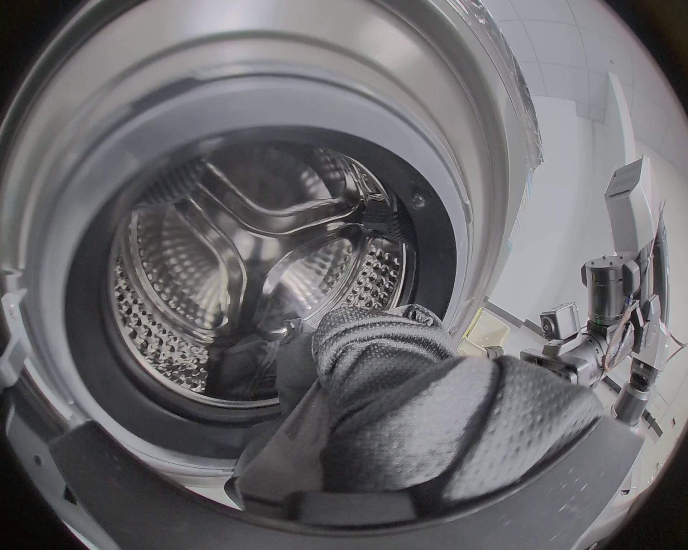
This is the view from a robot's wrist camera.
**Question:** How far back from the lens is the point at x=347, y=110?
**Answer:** 5.0 cm

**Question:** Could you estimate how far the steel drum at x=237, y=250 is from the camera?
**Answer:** 30.2 cm

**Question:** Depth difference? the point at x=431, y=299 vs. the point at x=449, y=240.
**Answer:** 6.4 cm

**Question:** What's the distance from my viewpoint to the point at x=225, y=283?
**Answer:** 32.4 cm

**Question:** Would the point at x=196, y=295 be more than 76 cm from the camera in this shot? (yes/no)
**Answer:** No

